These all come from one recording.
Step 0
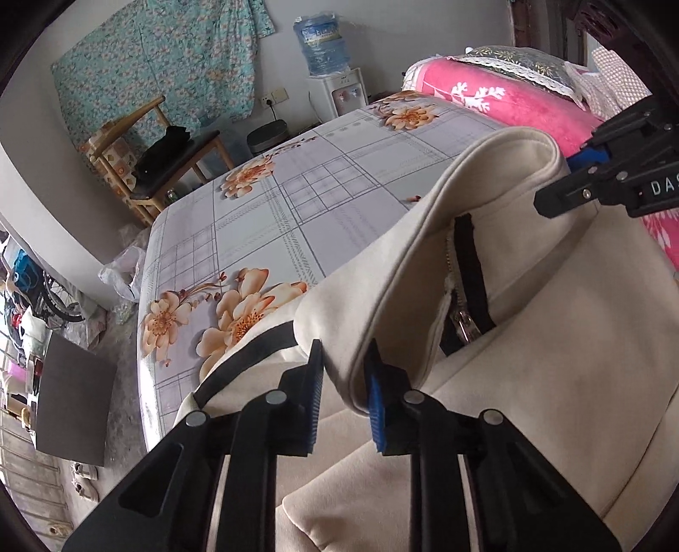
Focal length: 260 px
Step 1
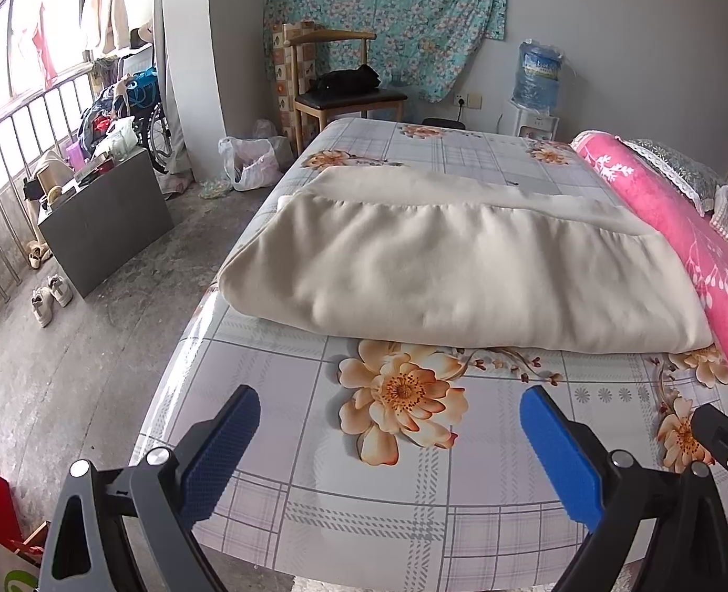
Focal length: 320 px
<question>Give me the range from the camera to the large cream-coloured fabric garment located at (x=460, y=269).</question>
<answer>0.276 meters</answer>
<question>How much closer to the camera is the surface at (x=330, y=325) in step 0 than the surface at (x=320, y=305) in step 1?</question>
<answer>0.148 meters</answer>
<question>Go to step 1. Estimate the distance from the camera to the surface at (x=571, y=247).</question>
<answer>0.282 meters</answer>
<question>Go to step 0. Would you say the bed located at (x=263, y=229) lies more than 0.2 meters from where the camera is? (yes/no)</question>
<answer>yes</answer>
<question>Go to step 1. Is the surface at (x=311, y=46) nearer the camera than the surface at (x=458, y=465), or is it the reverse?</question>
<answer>the surface at (x=458, y=465)</answer>
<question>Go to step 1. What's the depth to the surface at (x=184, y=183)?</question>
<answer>1.507 meters</answer>
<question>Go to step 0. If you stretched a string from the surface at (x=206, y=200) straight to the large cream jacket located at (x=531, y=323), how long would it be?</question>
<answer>0.439 meters</answer>
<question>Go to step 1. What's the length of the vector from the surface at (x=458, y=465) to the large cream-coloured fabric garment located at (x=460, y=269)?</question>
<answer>0.164 meters</answer>
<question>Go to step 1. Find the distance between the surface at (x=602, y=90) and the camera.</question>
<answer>1.300 meters</answer>
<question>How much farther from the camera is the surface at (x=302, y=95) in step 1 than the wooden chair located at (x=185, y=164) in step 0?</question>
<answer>0.439 meters</answer>
